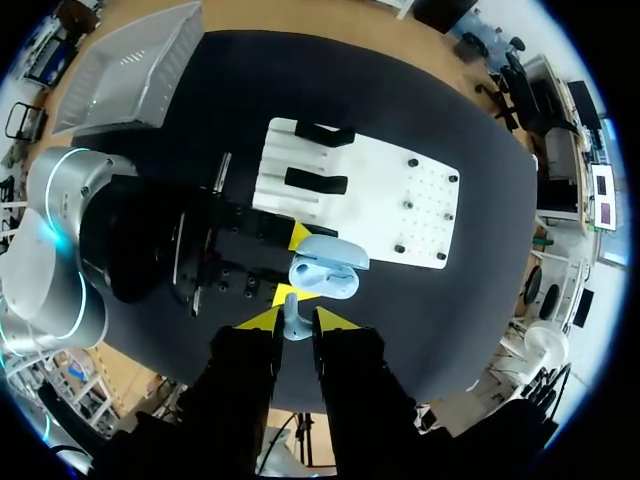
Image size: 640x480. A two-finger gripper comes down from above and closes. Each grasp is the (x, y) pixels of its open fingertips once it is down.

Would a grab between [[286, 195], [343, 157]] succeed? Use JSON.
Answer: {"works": false, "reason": "blocked"}

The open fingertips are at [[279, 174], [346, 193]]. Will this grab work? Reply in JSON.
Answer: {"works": true}

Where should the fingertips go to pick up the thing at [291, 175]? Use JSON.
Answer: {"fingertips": [[276, 177], [349, 187]]}

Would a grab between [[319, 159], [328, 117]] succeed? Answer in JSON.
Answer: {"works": true}

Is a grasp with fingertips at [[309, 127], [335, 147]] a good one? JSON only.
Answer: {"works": false, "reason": "too_narrow"}

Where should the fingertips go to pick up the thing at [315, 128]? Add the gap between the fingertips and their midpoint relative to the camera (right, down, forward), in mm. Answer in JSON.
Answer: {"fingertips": [[319, 152], [324, 122]], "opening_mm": 41, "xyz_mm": [20, -118, 241]}

